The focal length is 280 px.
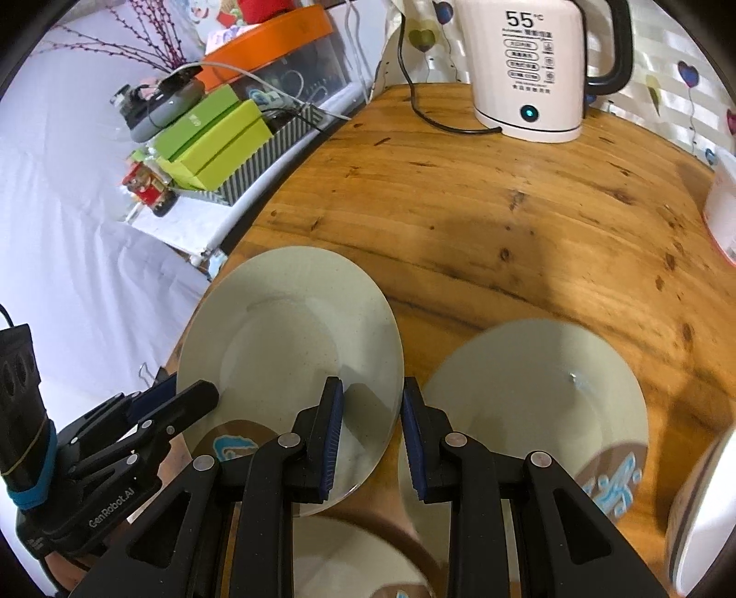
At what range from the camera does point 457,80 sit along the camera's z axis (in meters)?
0.345

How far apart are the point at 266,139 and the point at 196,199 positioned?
0.584ft

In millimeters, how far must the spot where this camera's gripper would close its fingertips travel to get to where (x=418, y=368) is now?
54

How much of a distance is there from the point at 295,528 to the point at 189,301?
1.127m

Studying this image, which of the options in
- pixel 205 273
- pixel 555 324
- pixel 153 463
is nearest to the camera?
pixel 153 463

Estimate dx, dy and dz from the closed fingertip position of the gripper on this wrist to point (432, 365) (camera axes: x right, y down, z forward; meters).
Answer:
(0.039, -0.003, 0.042)

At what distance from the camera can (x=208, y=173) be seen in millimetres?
335

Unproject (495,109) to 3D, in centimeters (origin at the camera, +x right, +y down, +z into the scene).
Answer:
(14.1, -22.3, 22.9)

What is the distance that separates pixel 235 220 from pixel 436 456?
393mm

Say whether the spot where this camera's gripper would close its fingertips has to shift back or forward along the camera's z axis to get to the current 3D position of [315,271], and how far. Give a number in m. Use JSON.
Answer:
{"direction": "forward", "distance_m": 0.020}

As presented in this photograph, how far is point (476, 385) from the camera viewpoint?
14.4 cm

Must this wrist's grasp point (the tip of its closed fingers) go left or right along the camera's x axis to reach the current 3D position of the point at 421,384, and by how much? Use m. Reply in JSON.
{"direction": "right", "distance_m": 0.032}

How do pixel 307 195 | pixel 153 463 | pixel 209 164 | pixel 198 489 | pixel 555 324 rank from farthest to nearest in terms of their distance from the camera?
pixel 209 164
pixel 307 195
pixel 555 324
pixel 153 463
pixel 198 489

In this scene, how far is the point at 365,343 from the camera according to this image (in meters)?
0.128

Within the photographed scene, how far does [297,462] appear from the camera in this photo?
70mm

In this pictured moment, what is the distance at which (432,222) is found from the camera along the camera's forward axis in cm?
22.0

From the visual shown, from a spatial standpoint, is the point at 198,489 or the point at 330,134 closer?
the point at 198,489

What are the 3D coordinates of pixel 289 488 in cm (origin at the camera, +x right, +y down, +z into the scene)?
(-2.0, 4.6, 6.2)

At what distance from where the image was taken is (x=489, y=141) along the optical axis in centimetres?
24.7

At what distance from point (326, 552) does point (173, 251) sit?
1102 mm

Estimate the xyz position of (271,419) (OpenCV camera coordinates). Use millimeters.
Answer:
(-51, 57, 136)

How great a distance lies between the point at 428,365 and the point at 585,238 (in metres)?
0.162

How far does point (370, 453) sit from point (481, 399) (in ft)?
0.233

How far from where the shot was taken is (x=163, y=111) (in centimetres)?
26.6

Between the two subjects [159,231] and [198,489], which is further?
[159,231]

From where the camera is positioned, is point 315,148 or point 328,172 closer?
point 328,172

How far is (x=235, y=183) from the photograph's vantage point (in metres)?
0.339
